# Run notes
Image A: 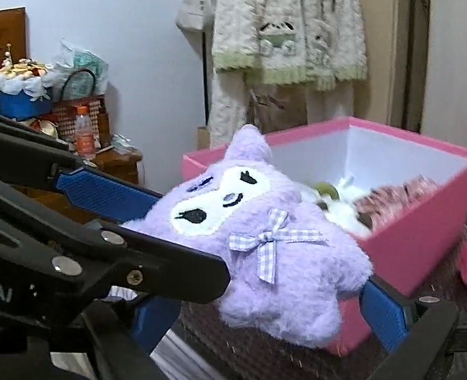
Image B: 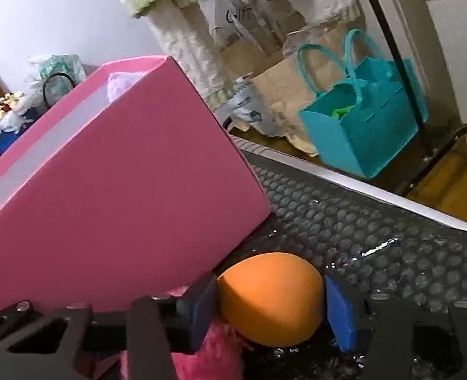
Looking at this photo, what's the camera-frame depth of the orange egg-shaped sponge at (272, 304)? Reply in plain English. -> 12.9 centimetres from the camera.
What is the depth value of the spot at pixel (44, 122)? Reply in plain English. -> Around 32.4 centimetres.
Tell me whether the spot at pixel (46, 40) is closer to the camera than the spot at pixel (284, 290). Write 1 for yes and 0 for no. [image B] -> 0
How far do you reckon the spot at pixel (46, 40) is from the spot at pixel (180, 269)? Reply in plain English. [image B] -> Roughly 143.0 centimetres.
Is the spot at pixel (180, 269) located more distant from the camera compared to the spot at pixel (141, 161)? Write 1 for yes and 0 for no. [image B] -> 1
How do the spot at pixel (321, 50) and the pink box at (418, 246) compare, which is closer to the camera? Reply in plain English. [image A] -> Pretty sure it's the pink box at (418, 246).
